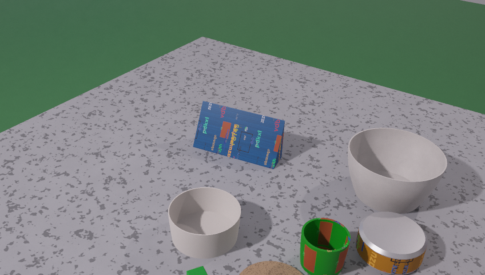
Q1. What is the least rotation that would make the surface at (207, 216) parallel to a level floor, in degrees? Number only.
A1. 0

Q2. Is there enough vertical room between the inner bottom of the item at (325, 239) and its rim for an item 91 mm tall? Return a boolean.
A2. false

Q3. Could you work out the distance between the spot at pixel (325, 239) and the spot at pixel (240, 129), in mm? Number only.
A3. 249

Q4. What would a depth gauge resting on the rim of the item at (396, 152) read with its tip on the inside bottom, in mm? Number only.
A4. 69

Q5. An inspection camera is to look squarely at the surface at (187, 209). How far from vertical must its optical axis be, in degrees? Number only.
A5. 85

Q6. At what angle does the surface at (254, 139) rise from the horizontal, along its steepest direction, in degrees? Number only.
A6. 62

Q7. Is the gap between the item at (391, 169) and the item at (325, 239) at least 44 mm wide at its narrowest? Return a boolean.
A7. true

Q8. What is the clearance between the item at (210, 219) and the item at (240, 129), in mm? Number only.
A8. 135

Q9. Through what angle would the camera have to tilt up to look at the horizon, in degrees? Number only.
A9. 32

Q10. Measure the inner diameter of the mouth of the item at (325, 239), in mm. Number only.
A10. 54

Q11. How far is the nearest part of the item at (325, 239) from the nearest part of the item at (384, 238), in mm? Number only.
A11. 22

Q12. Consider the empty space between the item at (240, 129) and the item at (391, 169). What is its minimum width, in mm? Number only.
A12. 108

